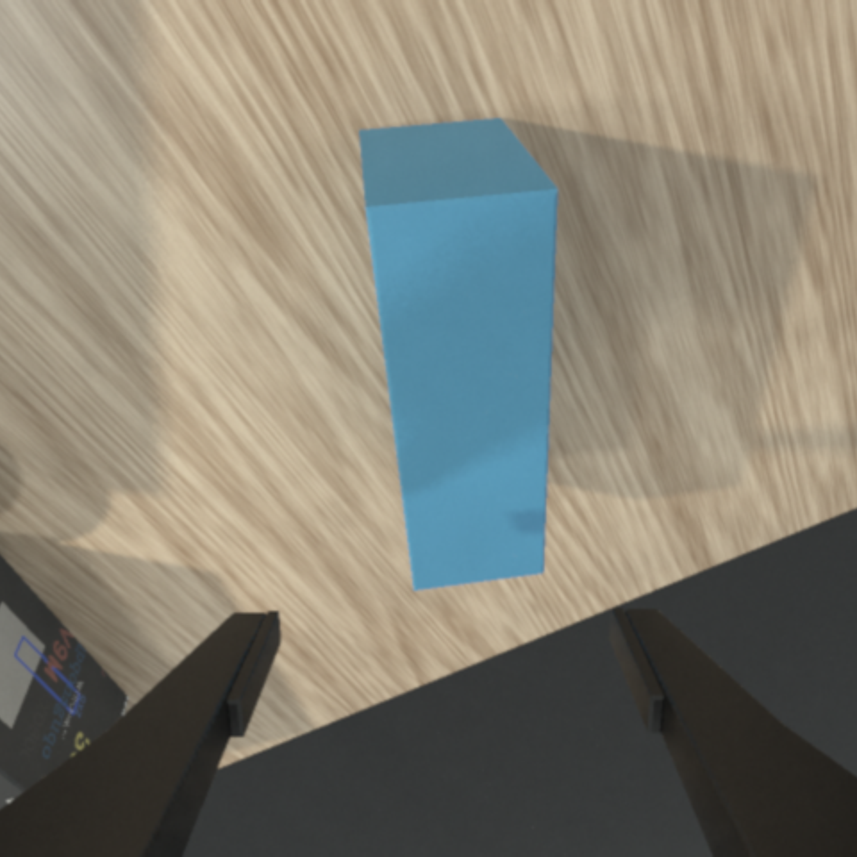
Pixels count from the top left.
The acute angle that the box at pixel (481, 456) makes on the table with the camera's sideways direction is 86°.
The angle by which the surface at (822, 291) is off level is 0°.
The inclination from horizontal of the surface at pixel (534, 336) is 0°.
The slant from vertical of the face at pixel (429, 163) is 0°.
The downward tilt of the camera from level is 54°.
